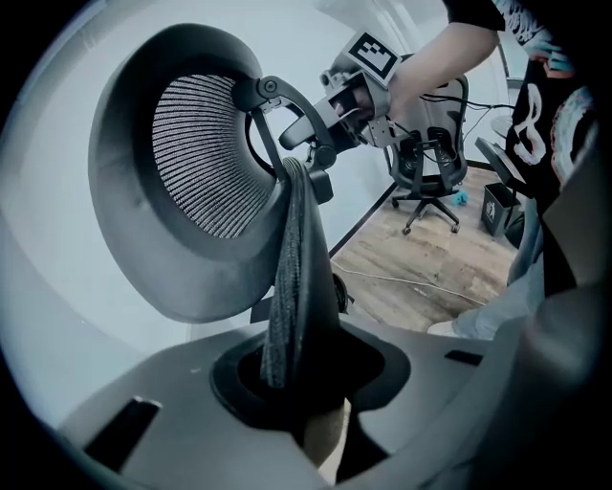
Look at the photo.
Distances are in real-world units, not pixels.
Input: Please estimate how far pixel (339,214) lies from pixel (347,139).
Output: ~100.1 centimeters
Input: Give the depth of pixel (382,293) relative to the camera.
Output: The camera is 85.6 centimeters from pixel (382,293).
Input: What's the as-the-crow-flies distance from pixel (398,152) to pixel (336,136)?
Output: About 78.6 centimeters.
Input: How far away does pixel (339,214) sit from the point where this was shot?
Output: That's 117.6 centimeters.
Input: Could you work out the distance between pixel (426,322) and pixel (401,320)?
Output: Roughly 14.9 centimeters.
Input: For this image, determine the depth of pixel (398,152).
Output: It's roughly 68.7 centimeters from the lens.
